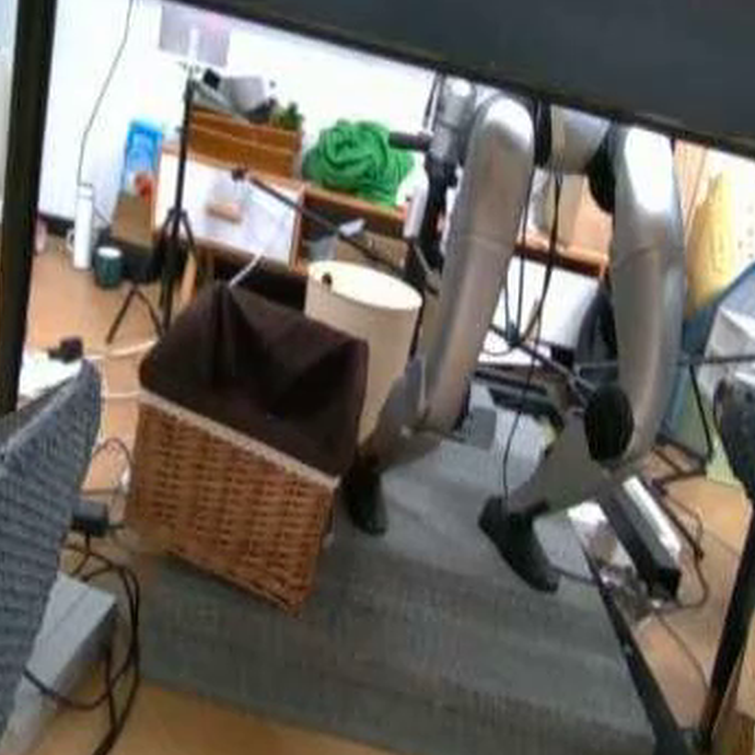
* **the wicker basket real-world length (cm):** 29
